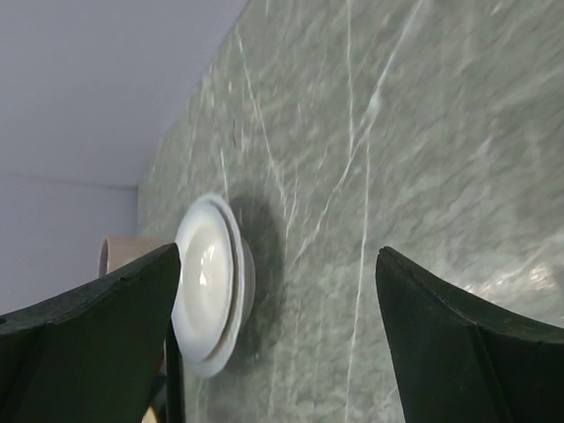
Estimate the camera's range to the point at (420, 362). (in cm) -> Approx. 9.7 cm
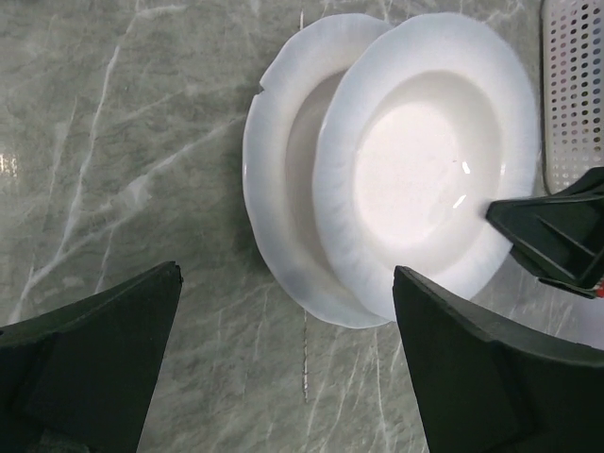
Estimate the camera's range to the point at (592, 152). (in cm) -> Approx. 45.8 cm
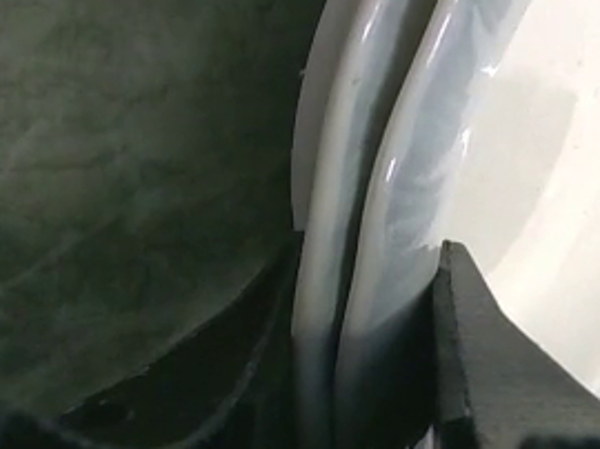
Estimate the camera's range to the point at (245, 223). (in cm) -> Approx. 17.1 cm
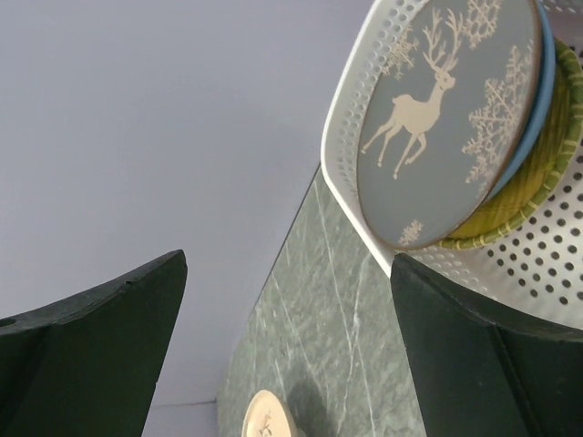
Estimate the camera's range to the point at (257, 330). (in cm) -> Approx. 81.5 cm
